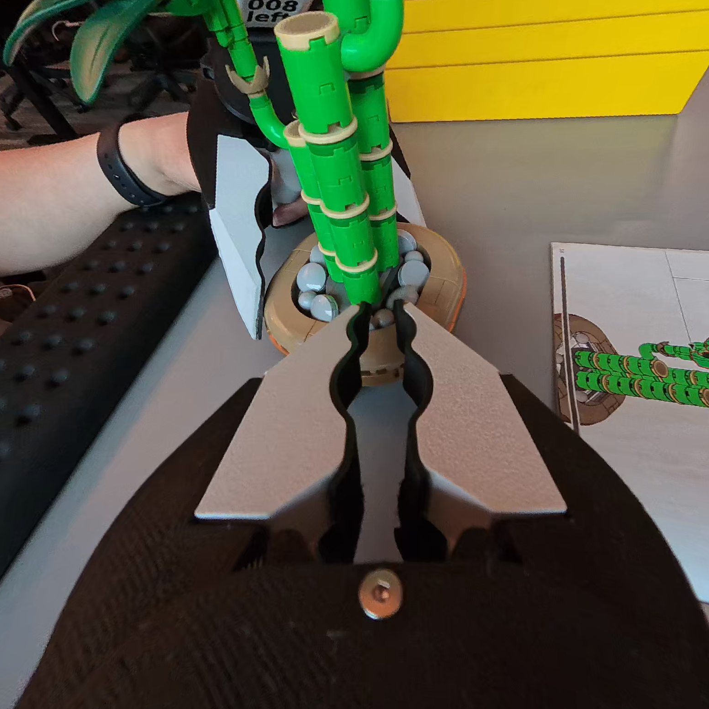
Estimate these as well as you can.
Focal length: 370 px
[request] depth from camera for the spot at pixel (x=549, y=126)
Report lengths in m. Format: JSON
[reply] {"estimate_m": 0.319}
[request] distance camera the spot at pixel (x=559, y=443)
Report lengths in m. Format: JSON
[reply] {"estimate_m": 0.074}
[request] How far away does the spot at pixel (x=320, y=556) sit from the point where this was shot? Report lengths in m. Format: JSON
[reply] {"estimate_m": 0.165}
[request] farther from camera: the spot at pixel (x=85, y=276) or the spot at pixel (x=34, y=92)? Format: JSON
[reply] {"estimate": "spot at pixel (x=34, y=92)"}
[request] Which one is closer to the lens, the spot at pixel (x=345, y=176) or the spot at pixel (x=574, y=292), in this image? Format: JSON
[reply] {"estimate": "spot at pixel (x=345, y=176)"}
